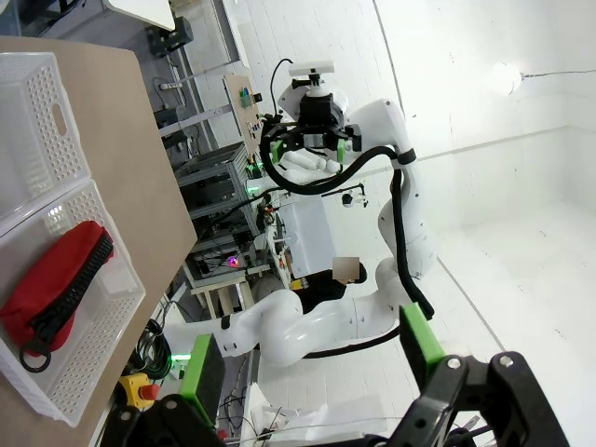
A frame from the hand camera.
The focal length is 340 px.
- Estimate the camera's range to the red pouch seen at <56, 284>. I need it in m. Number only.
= 0.314
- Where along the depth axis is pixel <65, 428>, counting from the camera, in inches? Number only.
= 13.3
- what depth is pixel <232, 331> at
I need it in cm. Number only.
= 82.2
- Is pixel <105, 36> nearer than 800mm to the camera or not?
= No
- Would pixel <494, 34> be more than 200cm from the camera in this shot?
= Yes
